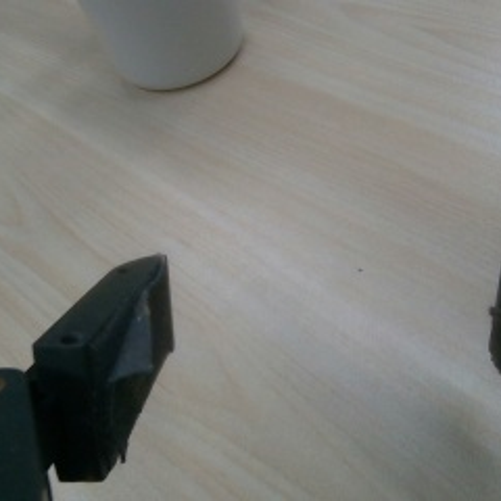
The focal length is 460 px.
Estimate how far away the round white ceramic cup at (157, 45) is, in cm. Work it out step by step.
True span ≈ 6.5 cm
Edge pixels: (107, 45), (241, 45)
Span in pixels = 241 − 107 = 134 px
Distance from the camera = focal length × true span / span in pixels = 460 × 6.5 / 134 = 22.3 cm
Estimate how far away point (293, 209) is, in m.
0.18
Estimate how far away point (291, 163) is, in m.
0.19
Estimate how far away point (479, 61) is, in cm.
20.9
